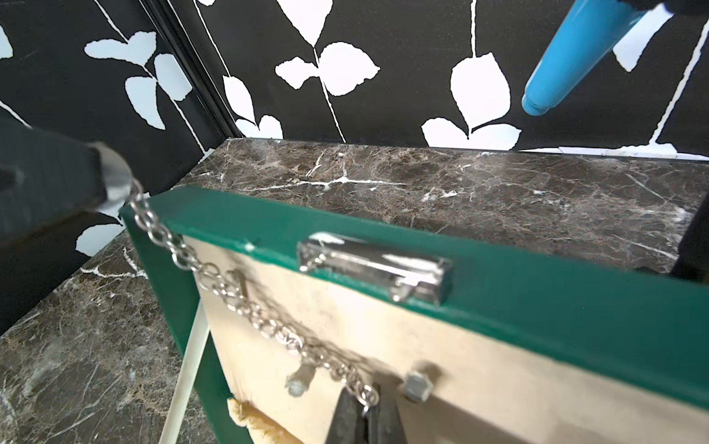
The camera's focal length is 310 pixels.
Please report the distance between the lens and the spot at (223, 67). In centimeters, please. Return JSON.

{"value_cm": 57.8}

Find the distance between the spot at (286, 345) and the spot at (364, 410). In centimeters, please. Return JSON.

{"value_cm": 4.7}

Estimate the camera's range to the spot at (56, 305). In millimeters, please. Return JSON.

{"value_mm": 444}

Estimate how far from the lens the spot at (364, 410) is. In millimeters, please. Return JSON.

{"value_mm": 81}

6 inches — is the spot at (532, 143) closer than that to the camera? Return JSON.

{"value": false}

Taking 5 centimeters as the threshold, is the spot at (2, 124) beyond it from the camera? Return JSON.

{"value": true}

